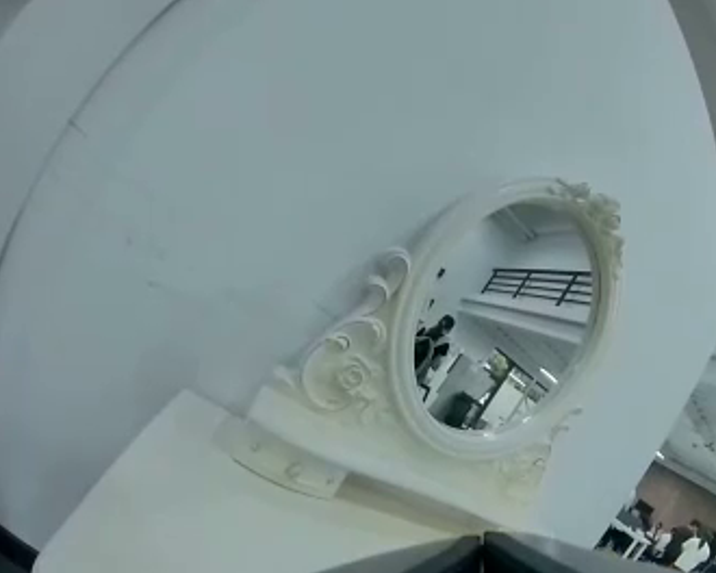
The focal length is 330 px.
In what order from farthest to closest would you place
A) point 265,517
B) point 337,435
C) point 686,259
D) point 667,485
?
point 667,485 > point 686,259 > point 337,435 > point 265,517

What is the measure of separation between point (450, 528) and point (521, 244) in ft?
2.264

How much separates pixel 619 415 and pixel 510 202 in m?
0.729

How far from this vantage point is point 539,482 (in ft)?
2.154

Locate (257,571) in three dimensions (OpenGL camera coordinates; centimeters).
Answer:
(-13.6, -29.1, -28.6)

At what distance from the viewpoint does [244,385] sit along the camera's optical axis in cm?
63.2

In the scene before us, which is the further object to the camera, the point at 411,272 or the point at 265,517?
the point at 411,272

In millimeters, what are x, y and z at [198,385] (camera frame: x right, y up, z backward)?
(-311, -170, -624)

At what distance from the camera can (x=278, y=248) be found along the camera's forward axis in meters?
0.641

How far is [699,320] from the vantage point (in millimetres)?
757

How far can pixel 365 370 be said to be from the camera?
59.9cm

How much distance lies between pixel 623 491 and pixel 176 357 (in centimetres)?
137.9

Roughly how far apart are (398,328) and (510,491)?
53.5cm

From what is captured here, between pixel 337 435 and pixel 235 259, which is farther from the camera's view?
pixel 235 259

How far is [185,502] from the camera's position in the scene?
1.130 feet

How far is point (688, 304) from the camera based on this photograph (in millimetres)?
742

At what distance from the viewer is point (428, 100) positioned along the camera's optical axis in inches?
25.75

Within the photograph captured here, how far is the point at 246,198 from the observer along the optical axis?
0.635 meters

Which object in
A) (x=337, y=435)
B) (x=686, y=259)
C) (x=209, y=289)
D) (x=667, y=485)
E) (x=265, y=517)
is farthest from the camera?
(x=667, y=485)

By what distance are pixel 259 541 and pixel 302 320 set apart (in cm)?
38.7

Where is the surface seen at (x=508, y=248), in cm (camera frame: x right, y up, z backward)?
(34.3, 10.3, -72.8)

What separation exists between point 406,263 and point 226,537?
492 millimetres
